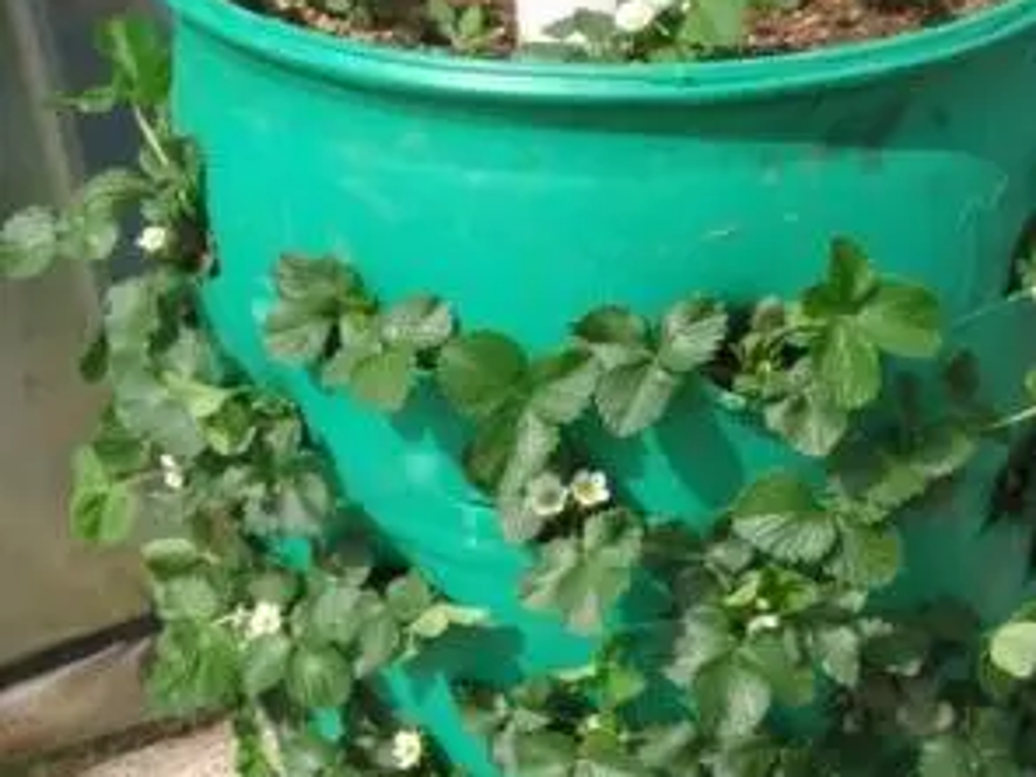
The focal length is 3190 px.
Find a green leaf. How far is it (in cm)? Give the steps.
Pixel: (586, 572)
Endpoints: (537, 610), (635, 526)
Size in the image = √((635 − 537)² + (610 − 526)²) = 129 px
Physical size ≈ 7.6 cm
Depth = focal length × physical size / size in the image = 3190 × 7.6 / 129 = 187.9 cm
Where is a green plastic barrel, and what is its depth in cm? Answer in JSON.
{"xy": [645, 243], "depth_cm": 184.6}
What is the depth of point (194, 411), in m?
1.980
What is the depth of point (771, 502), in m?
1.871
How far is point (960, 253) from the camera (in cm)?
191.1
